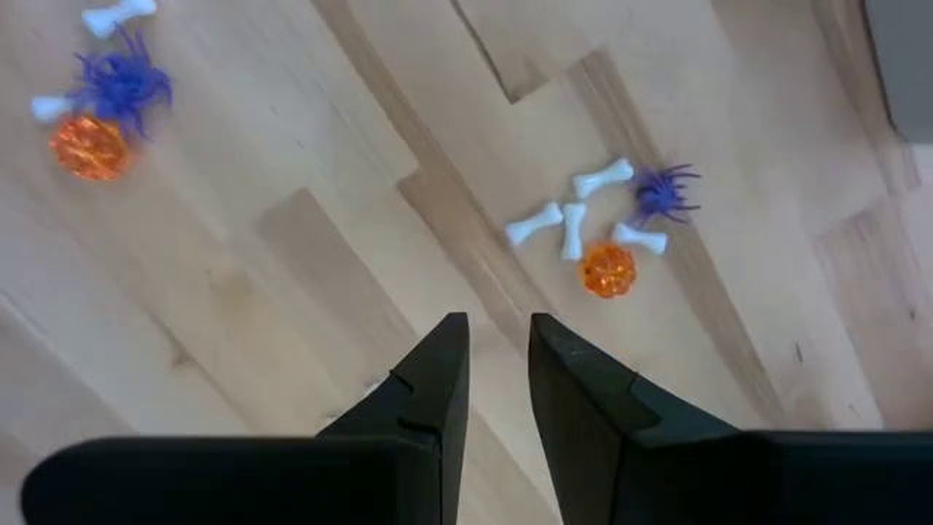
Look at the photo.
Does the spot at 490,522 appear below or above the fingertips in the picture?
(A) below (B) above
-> A
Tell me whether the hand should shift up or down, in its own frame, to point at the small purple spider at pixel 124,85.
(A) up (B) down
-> A
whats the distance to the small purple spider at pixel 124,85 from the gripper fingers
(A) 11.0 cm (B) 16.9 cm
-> B
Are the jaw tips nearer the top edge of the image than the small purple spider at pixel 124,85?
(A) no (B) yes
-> A
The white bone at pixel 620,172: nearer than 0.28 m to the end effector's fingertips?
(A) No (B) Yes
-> B
